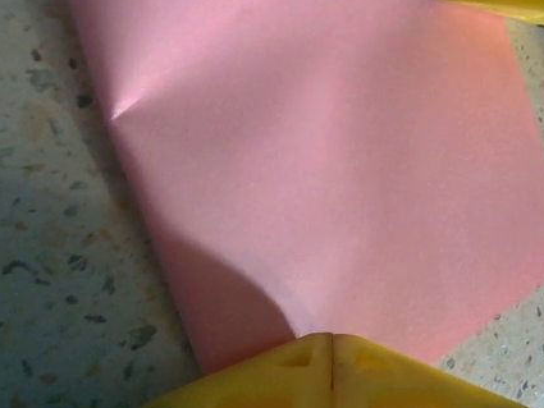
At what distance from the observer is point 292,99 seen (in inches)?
3.56

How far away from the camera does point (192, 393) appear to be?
0.072 m

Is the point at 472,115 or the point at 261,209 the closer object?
the point at 261,209

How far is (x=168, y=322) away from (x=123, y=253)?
0.045 feet

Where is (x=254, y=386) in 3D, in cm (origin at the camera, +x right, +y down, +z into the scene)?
(-0.2, 2.6, 7.3)

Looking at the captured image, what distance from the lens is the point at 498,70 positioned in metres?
0.114

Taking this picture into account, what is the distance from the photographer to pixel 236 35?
0.085 meters

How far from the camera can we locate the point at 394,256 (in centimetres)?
10.2

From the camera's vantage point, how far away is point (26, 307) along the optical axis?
0.076 meters

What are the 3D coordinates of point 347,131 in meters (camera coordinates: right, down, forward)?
(0.015, -0.014, 0.096)

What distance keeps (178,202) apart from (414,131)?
0.171ft

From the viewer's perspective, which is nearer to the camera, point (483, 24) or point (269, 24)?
point (269, 24)

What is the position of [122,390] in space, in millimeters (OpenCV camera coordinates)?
(-23, 29, 82)

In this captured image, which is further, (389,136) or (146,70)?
(389,136)

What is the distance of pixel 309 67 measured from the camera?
0.301 ft

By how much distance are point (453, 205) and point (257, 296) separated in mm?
50

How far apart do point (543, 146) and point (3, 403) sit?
4.94 inches

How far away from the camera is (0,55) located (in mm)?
73

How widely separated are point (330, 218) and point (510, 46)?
0.217 ft

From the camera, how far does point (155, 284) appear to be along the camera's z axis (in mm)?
83

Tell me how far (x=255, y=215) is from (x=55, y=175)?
0.032 meters
